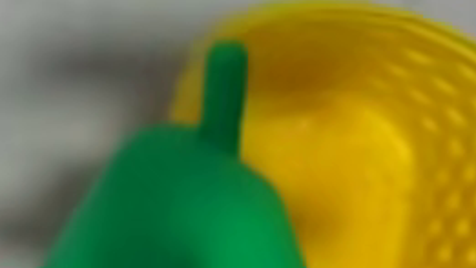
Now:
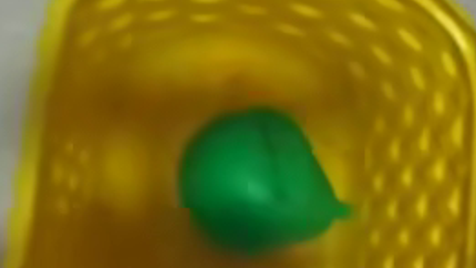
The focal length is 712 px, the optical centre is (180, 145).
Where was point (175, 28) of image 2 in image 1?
[278, 72]
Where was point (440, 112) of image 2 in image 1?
out of view
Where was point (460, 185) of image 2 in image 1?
out of view
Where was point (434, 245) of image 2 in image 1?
out of view
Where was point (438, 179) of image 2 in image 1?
out of view
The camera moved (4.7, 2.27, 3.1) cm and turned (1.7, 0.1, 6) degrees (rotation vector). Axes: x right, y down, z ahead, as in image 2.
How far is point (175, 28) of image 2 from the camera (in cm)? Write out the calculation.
In image 1: (278, 72)
Lens distortion: small
Without the rotation = (278, 72) rotated by (-1.7, -0.1, -6) degrees = (269, 84)
Disparity in x = 269 - 175 = 94 px
Pixels from centre = 269 - 180 = 89 px
Depth = (focal length * move right - pixels from centre * move ahead) / disparity = (712 * 4.7 - 89 * 3.1) / 94 = (3346.4 - 275.9) / 94 = 3070.5 / 94 = 32.7 cm
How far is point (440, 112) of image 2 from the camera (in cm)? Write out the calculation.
In image 1: out of view, so can't triangulate
Estimated depth: about 29.6 cm
